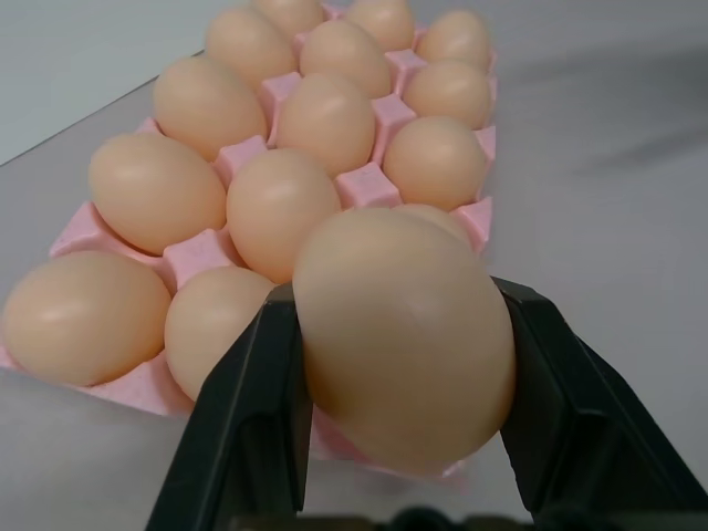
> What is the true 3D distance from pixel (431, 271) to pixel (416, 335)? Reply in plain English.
Roughly 0.4 inches in a straight line.
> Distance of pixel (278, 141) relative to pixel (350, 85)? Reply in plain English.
About 1.4 inches apart.
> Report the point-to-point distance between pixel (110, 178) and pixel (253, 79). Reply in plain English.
I'd say 3.3 inches.
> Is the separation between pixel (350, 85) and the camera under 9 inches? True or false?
true
